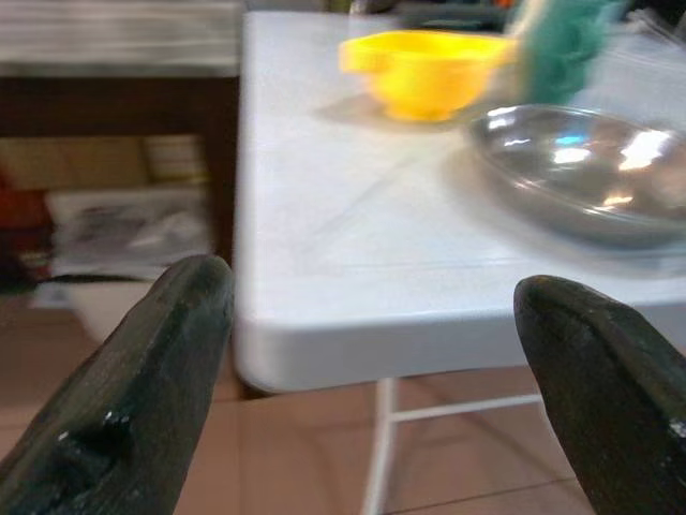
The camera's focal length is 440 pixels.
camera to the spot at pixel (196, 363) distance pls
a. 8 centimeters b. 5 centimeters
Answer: a.
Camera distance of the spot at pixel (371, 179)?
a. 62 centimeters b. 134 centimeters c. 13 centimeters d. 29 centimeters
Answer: d.
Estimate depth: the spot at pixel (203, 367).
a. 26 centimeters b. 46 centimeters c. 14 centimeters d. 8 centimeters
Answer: d.
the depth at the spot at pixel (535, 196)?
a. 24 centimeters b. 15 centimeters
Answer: a.
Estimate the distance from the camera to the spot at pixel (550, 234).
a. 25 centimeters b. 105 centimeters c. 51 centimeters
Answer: a.
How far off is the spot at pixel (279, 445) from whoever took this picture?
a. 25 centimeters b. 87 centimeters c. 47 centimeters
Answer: b.
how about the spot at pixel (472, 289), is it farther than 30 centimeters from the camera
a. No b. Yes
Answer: a.
